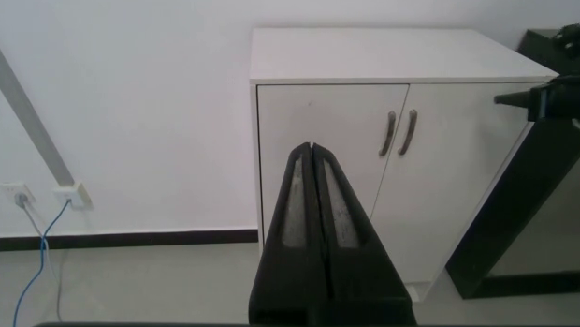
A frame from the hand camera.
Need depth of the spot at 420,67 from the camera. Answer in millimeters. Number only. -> 544
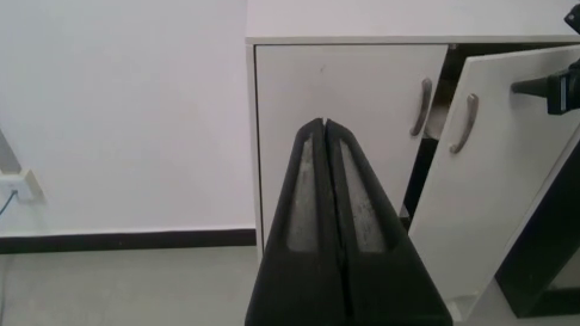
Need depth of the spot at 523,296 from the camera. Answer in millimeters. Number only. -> 1035
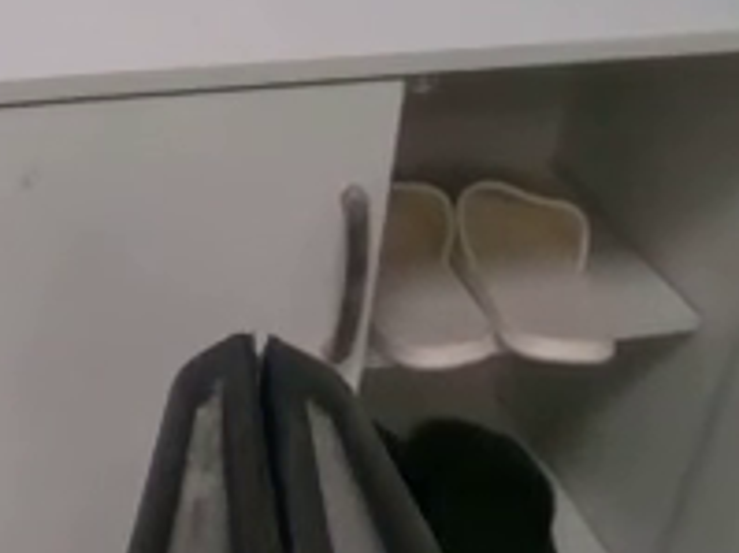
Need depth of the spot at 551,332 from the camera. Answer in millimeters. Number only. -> 779
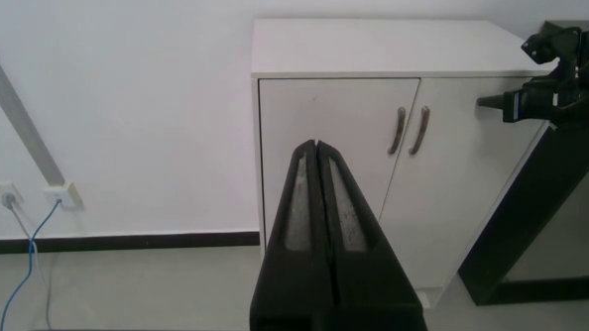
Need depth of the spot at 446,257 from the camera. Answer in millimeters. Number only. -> 904
